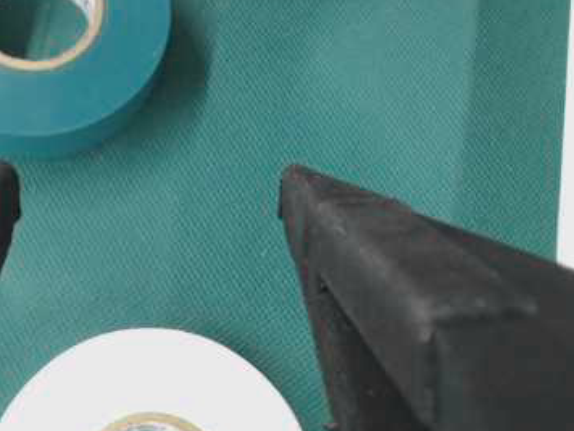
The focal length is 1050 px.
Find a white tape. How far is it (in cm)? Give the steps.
Location: (149, 405)
Edge pixels: (6, 409), (288, 408)
Span in pixels = √((288 − 6)² + (409 − 408)²) = 282 px
Physical span ≈ 6.4 cm
Distance from the camera = focal length × physical span ÷ span in pixels = 1050 × 6.4 ÷ 282 = 23.8 cm
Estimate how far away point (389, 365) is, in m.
0.11
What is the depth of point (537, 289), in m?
0.10
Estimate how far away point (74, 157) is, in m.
0.28
